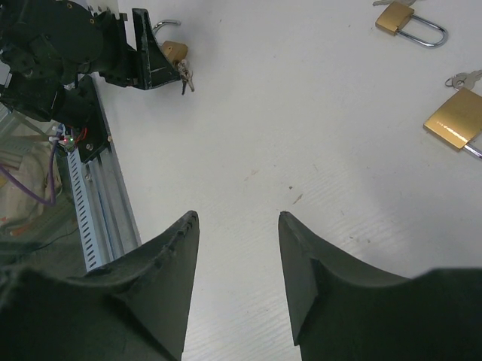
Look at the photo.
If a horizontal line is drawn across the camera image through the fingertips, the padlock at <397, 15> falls above it.
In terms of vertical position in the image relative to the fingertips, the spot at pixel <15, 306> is further down.
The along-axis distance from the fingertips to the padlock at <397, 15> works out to 26 cm.
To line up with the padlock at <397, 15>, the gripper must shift right.
